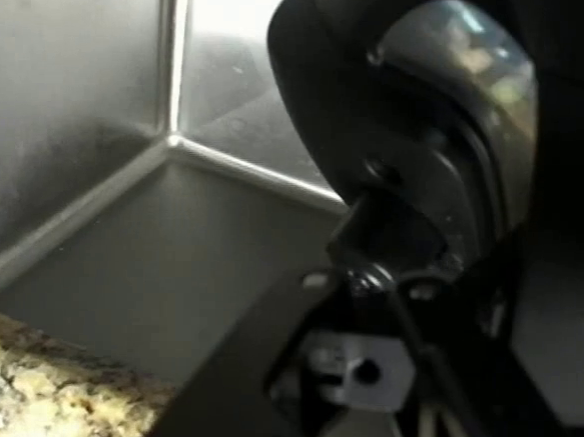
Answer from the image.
| depth of pixel (x=247, y=391) | 10 cm. |
| range to pixel (x=96, y=269) | 31 cm. |
| depth reading for pixel (x=271, y=168) | 38 cm. |
| which nearer pixel (x=577, y=252) or pixel (x=207, y=158) | Pixel (x=577, y=252). |
